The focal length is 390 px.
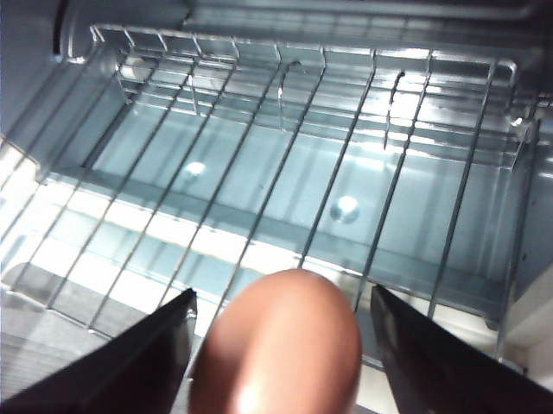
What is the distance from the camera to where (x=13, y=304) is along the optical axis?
0.831 ft

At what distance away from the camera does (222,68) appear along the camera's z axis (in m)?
0.262

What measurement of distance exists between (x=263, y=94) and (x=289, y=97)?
20 millimetres

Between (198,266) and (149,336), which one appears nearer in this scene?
(149,336)

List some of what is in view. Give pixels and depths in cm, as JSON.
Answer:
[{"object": "egg", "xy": [276, 346], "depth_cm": 9.4}]

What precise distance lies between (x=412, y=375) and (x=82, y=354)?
0.205 metres

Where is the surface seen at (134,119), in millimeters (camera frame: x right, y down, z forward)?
(-110, -64, 288)

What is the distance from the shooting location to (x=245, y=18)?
1.069ft

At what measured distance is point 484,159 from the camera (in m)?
0.215

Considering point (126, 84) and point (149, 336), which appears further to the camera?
point (126, 84)

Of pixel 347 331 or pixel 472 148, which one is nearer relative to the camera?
pixel 347 331

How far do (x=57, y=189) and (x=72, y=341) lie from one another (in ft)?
0.302

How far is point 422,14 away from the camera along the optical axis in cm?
27.4

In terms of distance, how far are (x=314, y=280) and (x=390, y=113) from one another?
15.3 cm

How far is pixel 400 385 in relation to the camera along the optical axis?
98 mm

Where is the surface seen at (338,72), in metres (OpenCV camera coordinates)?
(0.034, -0.085, 0.246)

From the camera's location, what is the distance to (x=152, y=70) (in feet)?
0.890

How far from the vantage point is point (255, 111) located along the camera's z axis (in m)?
0.248
